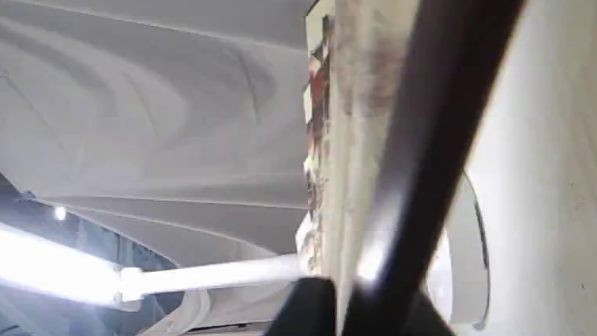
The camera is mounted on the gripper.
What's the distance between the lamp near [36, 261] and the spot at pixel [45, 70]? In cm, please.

approximately 139.9 cm

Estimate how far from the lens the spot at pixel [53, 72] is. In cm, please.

approximately 186.6 cm

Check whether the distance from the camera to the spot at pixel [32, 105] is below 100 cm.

no

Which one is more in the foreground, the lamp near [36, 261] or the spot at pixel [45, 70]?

the lamp near [36, 261]

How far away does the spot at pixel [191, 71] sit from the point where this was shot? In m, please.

approximately 1.842 m

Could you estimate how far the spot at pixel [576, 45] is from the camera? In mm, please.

approximately 355 mm

